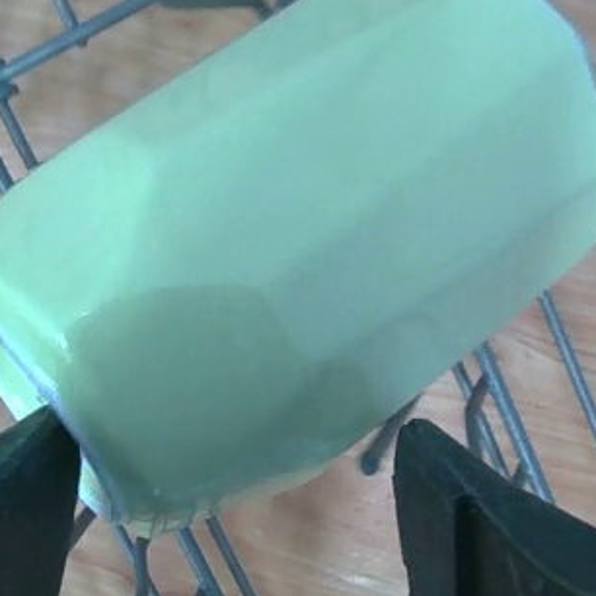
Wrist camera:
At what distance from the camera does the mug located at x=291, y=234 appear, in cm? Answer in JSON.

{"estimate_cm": 13.3}

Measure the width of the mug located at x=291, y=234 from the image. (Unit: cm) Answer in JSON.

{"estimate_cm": 6.9}

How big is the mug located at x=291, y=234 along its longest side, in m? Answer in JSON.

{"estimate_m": 0.110}

